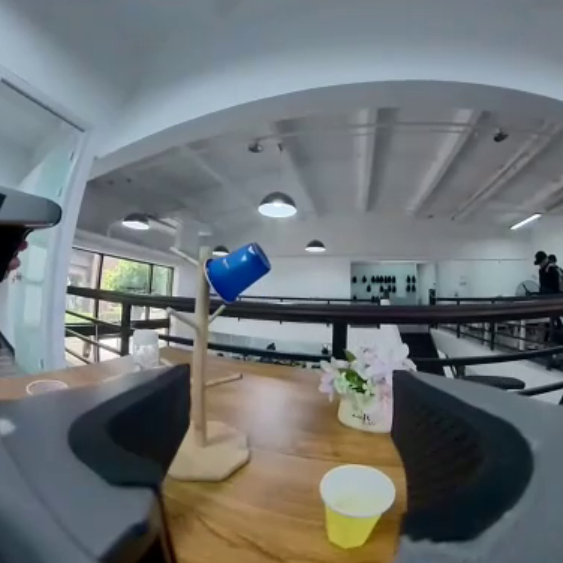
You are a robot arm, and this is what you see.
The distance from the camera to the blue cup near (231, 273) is 29 centimeters.
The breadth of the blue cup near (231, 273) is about 5 centimeters.
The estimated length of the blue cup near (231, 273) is 8 centimeters.
